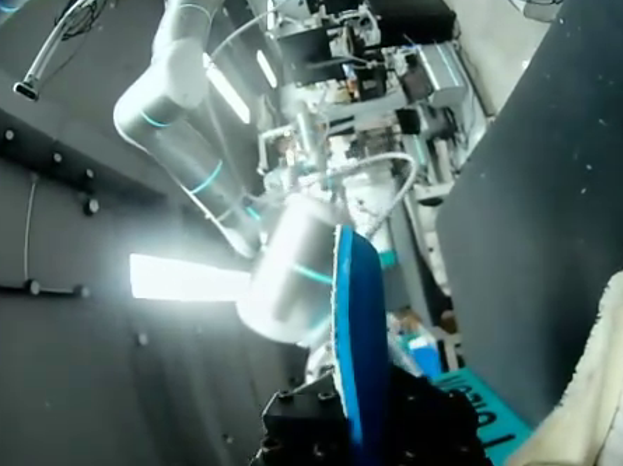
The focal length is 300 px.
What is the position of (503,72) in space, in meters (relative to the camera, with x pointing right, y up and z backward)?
(0.948, 0.896, -1.154)

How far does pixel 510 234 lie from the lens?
0.882 ft

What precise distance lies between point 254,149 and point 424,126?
387.9cm

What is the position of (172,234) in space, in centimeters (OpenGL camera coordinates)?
(-159.7, 1.6, -313.4)

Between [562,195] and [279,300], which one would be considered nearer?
[562,195]

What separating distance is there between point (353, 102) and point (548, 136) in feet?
6.789

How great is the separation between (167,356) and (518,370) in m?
3.188

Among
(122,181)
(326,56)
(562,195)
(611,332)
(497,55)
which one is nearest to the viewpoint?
(611,332)

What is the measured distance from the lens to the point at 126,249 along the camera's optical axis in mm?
2478

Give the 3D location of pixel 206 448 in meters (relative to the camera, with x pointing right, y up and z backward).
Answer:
(-1.364, -2.396, -2.613)

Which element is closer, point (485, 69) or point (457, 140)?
point (485, 69)

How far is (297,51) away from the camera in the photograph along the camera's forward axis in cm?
186.2

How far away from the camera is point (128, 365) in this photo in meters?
2.148

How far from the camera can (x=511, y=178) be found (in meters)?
0.241

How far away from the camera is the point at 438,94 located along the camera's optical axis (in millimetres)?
1588

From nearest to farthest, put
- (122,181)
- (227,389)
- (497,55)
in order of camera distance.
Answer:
(497,55), (122,181), (227,389)

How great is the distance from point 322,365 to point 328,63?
7.227 ft

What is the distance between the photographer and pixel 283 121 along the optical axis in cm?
555.4

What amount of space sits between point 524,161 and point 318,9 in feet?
13.765

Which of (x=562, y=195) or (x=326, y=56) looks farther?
(x=326, y=56)

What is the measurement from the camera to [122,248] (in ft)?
7.959

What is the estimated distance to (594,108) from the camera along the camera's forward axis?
0.336 feet

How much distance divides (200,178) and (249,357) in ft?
13.461
